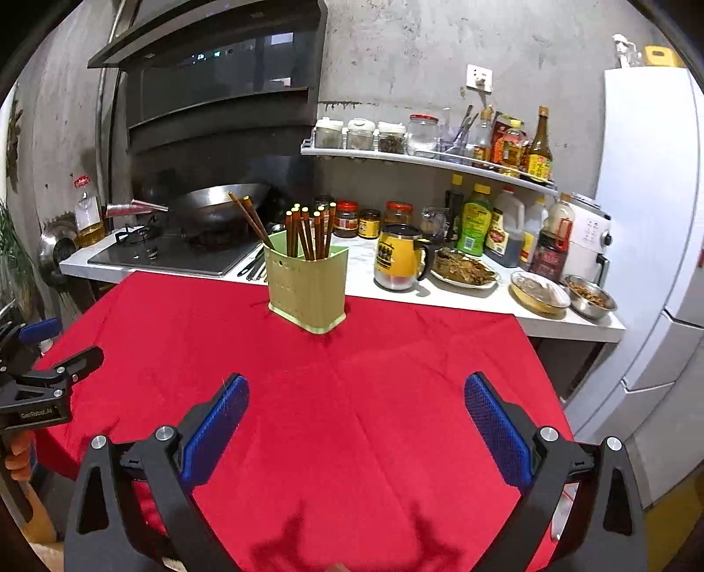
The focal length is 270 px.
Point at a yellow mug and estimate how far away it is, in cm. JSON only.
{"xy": [397, 265], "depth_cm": 55.2}
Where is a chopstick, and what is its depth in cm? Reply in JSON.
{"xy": [304, 221], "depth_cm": 33.0}
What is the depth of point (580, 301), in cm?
56.1
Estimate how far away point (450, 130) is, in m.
0.635
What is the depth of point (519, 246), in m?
0.758
